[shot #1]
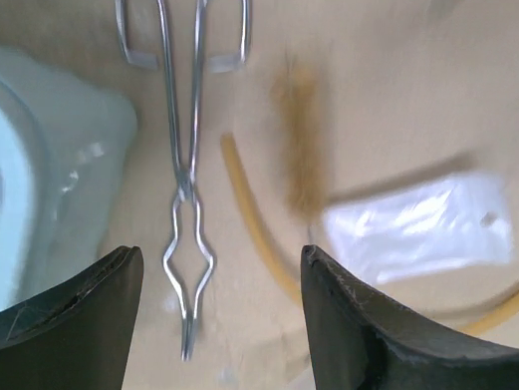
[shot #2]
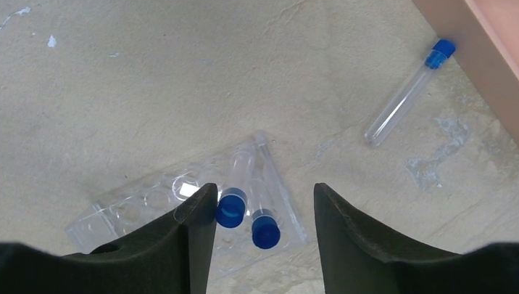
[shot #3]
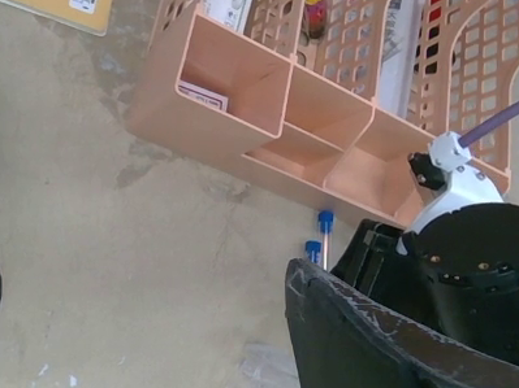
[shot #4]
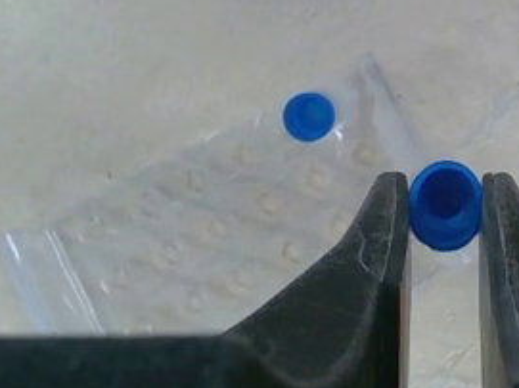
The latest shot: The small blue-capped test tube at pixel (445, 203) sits fourteen centimetres from the camera.
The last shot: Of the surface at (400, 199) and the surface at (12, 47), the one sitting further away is the surface at (12, 47).
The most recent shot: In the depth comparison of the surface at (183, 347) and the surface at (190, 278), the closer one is the surface at (183, 347).
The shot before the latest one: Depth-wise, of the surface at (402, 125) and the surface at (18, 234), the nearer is the surface at (18, 234).
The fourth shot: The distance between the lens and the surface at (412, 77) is thirty centimetres.
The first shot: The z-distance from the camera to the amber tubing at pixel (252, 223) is twenty-seven centimetres.
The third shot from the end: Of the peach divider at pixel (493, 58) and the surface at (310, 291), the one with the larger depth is the surface at (310, 291).
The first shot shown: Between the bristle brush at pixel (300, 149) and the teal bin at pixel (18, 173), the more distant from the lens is the bristle brush.
